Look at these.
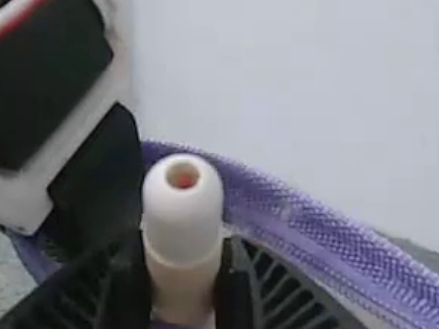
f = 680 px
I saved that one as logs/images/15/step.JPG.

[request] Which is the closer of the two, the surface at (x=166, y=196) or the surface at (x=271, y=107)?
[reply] The surface at (x=166, y=196)
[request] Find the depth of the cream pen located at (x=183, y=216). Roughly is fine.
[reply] 0.11m
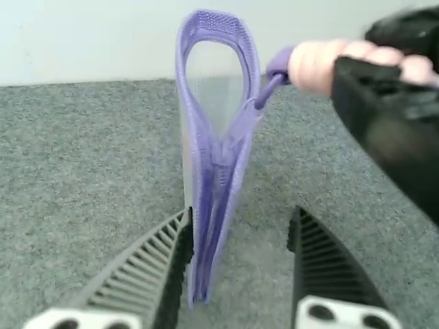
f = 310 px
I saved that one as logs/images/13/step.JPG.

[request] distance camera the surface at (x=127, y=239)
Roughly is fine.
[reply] 0.30m
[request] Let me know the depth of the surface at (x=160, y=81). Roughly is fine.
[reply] 0.45m
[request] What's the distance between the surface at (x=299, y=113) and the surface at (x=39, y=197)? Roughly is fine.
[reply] 0.38m
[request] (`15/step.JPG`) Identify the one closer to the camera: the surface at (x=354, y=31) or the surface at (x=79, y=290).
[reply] The surface at (x=79, y=290)
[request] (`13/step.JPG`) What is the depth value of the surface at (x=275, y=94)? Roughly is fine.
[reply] 0.50m
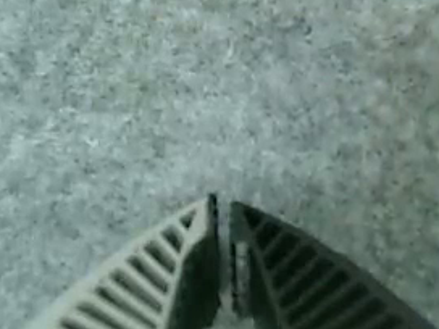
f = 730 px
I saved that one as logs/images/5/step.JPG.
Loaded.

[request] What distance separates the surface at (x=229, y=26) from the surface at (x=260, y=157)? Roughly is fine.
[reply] 0.03m
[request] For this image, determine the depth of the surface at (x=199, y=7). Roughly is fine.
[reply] 0.16m
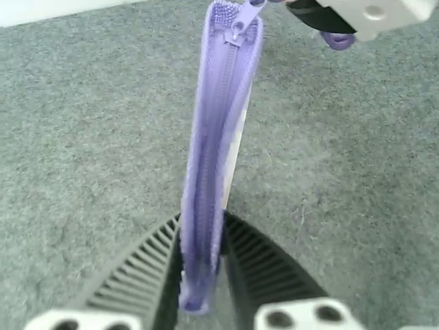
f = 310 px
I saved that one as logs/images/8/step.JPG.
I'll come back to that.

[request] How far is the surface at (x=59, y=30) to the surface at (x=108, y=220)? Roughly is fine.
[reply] 0.27m
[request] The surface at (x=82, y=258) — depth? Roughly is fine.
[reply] 0.28m
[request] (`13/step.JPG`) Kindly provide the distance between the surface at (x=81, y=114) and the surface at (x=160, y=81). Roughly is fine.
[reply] 0.13m
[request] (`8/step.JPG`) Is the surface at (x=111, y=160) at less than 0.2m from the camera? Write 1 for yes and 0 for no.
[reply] 0
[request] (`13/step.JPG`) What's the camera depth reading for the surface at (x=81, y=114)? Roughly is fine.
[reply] 0.38m
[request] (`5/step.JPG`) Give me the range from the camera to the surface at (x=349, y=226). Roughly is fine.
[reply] 0.16m
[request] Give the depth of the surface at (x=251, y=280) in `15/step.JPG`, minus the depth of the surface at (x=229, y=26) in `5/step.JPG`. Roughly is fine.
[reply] -0.04m
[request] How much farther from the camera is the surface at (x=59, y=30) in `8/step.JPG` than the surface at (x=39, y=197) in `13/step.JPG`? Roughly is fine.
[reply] 0.10m
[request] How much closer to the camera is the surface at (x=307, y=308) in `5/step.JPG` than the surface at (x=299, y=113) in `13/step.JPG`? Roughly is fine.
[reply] 0.39m
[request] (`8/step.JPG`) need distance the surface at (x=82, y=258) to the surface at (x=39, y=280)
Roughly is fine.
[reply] 0.04m
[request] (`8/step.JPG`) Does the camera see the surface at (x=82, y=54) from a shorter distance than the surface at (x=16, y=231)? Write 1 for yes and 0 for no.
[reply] 0
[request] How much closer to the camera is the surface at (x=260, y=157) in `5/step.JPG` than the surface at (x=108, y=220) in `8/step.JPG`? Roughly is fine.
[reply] 0.15m
